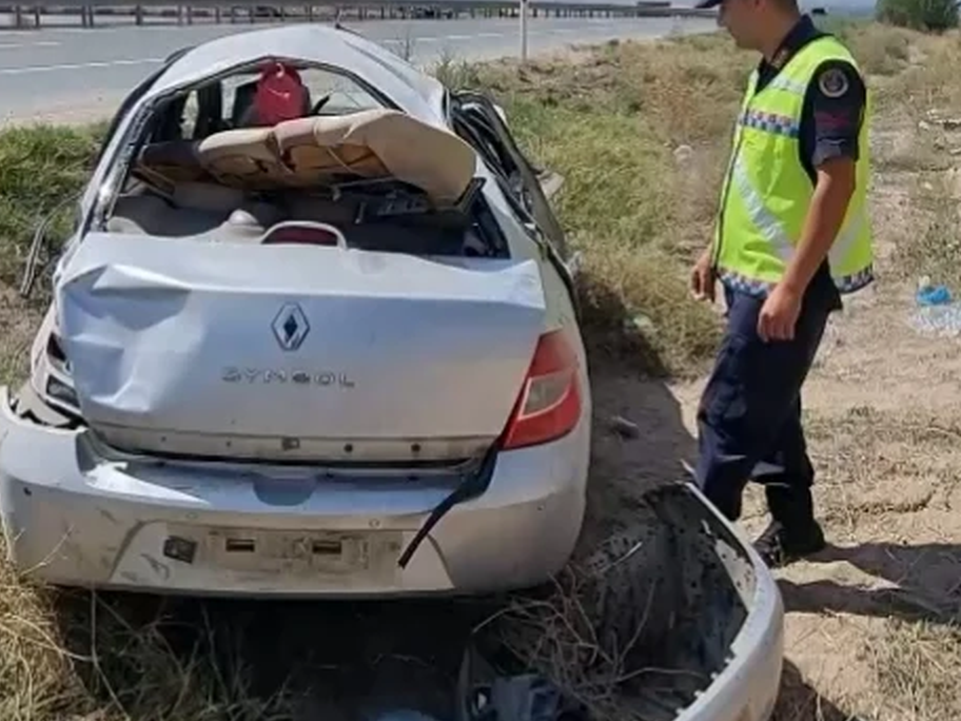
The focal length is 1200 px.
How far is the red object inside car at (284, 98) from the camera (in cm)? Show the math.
Edge pixels: (273, 61), (273, 126)
Actual size: about 23.6 cm
Apparent size = 126 - 61 = 65 px
Depth = focal length * actual size / apparent size = 1200 * 23.6 / 65 = 435.7 cm
